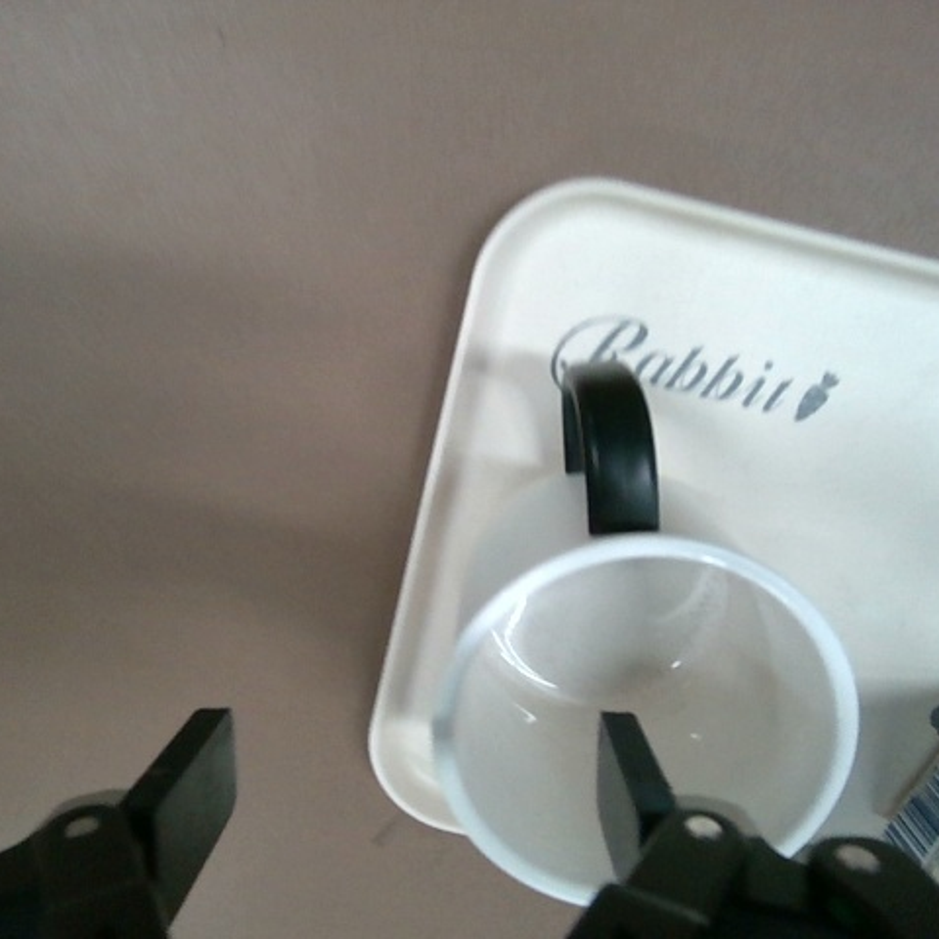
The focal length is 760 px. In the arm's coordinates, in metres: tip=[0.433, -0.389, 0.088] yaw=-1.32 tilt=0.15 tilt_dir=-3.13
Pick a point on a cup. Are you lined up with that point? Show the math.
Cup: at (593, 615)
Where the gripper would land: (440, 602)
Error right in the picture ≈ 0.051 m
Error up in the picture ≈ -0.005 m
Picture right, in the arm's axes = (cos(yaw), sin(yaw)) = (cos(-1.32), sin(-1.32)) = (0.248, -0.969)
Picture up, in the arm's axes = (-sin(yaw), cos(yaw)) = (0.969, 0.248)
Move = error right * picture right + error up * picture up = 0.051 * (0.248, -0.969) + (-0.005) * (0.969, 0.248) = (0.008, -0.051) m
New position = tip + move = (0.433, -0.389) + (0.008, -0.051) = (0.441, -0.440) m
Length of the move = sqrt(0.008^2 + (-0.051)^2) = 0.052 m
Lined up (within 0.02 m)? 0.052 >= 0.02, so no
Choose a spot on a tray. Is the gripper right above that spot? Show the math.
Tray: at (867, 409)
Where the gripper would land: (440, 602)
Error right in the picture ≈ 0.134 m
Error up in the picture ≈ 0.063 m
Picture right, in the arm's axes = (cos(yaw), sin(yaw)) = (cos(-1.32), sin(-1.32)) = (0.248, -0.969)
Picture up, in the arm's axes = (-sin(yaw), cos(yaw)) = (0.969, 0.248)
Move = error right * picture right + error up * picture up = 0.134 * (0.248, -0.969) + 0.063 * (0.969, 0.248) = (0.094, -0.114) m
New position = tip + move = (0.433, -0.389) + (0.094, -0.114) = (0.527, -0.503) m
Length of the move = sqrt(0.094^2 + (-0.114)^2) = 0.148 m
Lined up (within 0.02 m)? 0.148 >= 0.02, so no
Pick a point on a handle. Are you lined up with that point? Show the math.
Handle: at (609, 445)
Where the gripper would land: (440, 602)
Error right in the picture ≈ 0.043 m
Error up in the picture ≈ 0.066 m
Picture right, in the arm's axes = (cos(yaw), sin(yaw)) = (cos(-1.32), sin(-1.32)) = (0.248, -0.969)
Picture up, in the arm's axes = (-sin(yaw), cos(yaw)) = (0.969, 0.248)
Move = error right * picture right + error up * picture up = 0.043 * (0.248, -0.969) + 0.066 * (0.969, 0.248) = (0.075, -0.025) m
New position = tip + move = (0.433, -0.389) + (0.075, -0.025) = (0.508, -0.414) m
Length of the move = sqrt(0.075^2 + (-0.025)^2) = 0.079 m
Lined up (within 0.02 m)? 0.079 >= 0.02, so no
